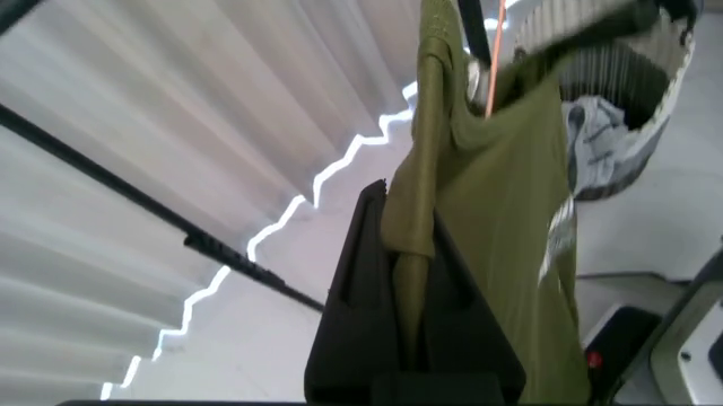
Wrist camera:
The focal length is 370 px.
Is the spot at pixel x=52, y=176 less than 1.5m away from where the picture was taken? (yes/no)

yes

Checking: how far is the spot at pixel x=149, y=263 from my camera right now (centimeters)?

136.9cm

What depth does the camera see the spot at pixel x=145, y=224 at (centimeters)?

126.9cm

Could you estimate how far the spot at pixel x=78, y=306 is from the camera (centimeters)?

126.7cm

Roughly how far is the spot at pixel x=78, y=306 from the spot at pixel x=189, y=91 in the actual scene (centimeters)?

84.5cm

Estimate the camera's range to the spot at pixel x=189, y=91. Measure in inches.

44.5in

